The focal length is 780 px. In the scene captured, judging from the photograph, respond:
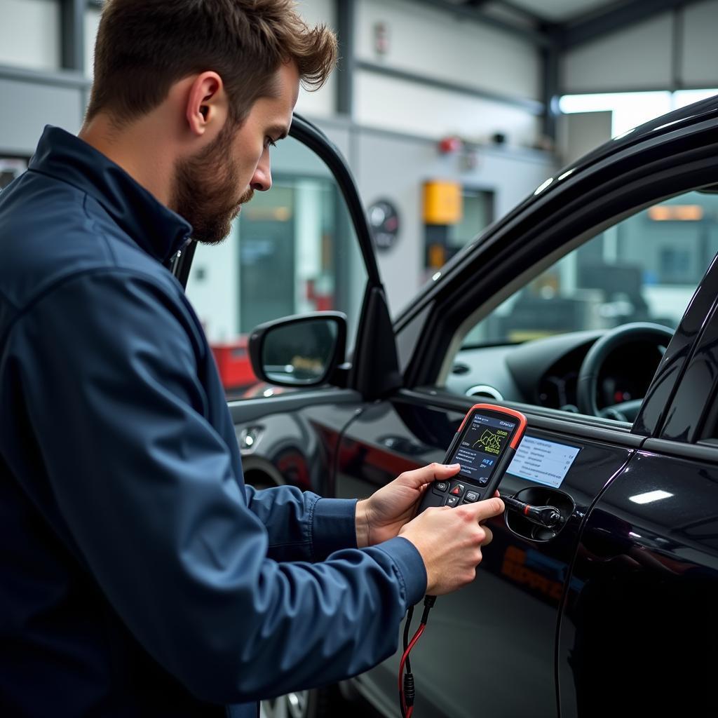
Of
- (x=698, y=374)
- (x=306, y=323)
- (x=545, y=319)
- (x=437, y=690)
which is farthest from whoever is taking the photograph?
(x=545, y=319)

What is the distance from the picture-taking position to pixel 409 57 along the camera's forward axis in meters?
9.34

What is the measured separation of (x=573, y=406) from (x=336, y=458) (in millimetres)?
718

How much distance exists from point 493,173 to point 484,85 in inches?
47.2

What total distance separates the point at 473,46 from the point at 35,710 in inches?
419

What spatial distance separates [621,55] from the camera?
35.6ft

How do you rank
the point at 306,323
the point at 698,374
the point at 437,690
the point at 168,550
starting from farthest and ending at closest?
the point at 306,323
the point at 437,690
the point at 698,374
the point at 168,550

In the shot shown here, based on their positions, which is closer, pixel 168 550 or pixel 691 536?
pixel 168 550

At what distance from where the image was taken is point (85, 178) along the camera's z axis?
34.0 inches

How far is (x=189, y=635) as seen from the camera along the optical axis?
0.75 m

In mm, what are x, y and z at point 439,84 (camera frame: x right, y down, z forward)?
(997, -3410, 9727)

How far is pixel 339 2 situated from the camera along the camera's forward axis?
8.34 meters

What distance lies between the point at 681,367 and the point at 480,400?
471mm

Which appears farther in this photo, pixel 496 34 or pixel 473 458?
pixel 496 34

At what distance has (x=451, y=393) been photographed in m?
1.63

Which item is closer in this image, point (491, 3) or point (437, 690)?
point (437, 690)

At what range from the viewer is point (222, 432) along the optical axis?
0.90 m

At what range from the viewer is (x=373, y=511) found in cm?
120

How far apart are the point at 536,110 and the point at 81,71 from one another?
24.5ft

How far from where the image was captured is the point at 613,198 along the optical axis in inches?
53.9

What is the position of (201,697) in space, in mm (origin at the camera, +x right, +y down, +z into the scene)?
(-161, 347, 802)

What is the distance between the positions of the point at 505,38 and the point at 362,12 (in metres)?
3.06

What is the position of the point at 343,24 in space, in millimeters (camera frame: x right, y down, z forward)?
(-160, -3551, 8305)
